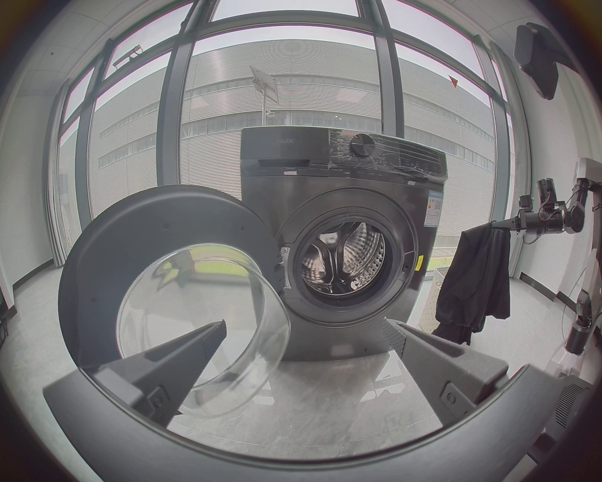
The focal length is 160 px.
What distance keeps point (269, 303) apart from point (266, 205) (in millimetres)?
233

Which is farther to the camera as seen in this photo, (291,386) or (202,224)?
(291,386)

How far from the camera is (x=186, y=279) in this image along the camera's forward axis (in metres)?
0.21

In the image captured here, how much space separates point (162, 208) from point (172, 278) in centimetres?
9.6

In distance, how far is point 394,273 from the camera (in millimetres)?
474

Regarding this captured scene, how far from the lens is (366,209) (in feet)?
1.35

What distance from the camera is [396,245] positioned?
1.458 feet

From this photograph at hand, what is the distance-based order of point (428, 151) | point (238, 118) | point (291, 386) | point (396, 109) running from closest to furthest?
1. point (428, 151)
2. point (291, 386)
3. point (396, 109)
4. point (238, 118)

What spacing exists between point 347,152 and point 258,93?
965 mm

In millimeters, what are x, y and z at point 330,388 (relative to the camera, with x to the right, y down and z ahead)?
(115, 567, 491)

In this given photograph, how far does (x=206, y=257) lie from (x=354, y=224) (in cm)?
38.1

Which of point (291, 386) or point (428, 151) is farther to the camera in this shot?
point (291, 386)

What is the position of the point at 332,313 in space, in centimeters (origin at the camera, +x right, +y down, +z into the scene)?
(10.7, 24.0, 51.1)

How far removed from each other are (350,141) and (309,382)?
0.82 m

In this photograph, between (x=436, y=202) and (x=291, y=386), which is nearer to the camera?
(x=436, y=202)

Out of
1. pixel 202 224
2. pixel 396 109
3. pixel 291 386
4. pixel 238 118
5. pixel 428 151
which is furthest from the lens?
pixel 238 118

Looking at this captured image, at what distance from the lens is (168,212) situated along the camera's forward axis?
0.555 ft

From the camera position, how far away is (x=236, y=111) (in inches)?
33.30

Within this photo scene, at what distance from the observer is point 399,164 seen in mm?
356

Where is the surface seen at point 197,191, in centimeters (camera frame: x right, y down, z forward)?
(-14.8, -7.1, 20.4)

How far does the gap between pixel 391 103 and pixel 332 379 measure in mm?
1497

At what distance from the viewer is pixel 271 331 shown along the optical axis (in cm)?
29.2

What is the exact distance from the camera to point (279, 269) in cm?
39.8
